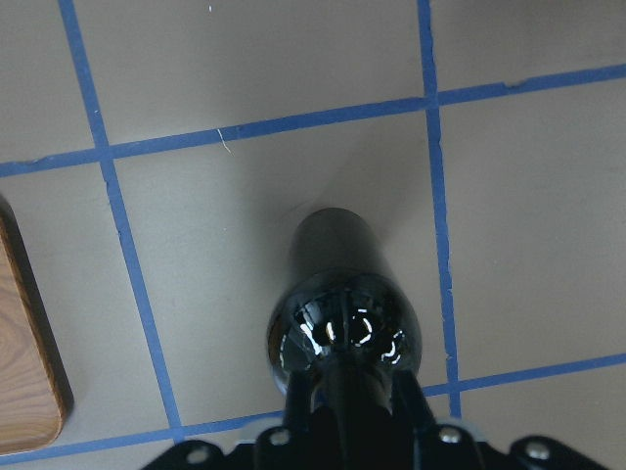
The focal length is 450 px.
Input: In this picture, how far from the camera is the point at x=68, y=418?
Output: 381 millimetres
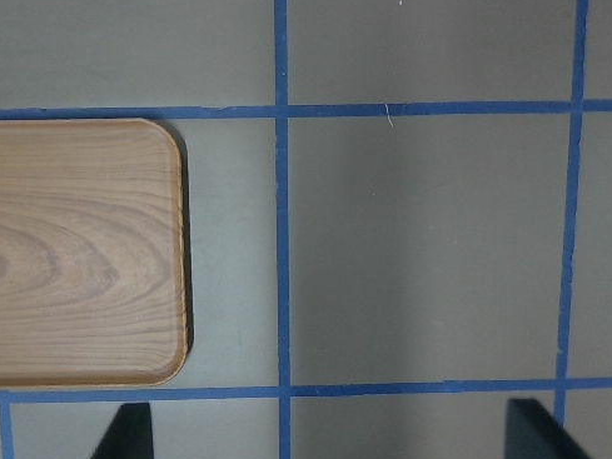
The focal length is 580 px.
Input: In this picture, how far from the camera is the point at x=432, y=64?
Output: 467 millimetres
